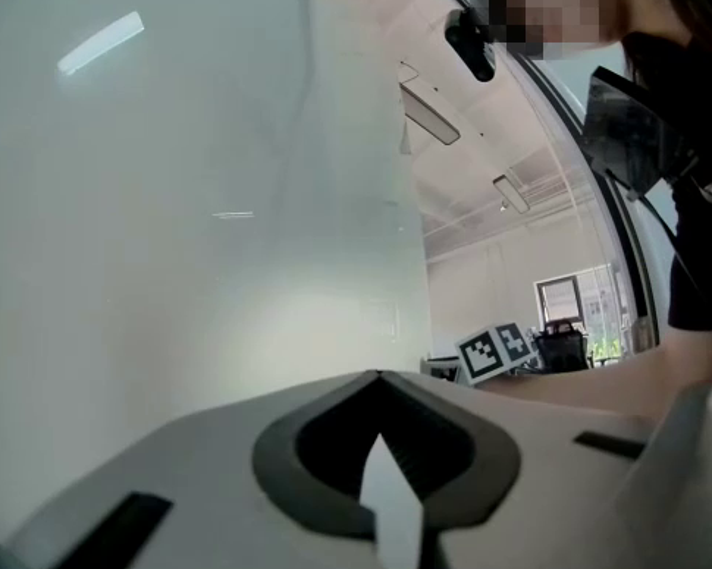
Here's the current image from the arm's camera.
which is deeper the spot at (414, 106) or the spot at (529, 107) The more distant is the spot at (529, 107).
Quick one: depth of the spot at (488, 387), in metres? 0.27 m from the camera.
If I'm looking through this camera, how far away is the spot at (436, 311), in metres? 5.22 m from the camera.
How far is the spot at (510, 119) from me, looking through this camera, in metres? About 2.02 m from the camera.
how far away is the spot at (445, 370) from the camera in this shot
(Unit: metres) About 0.35 m from the camera.
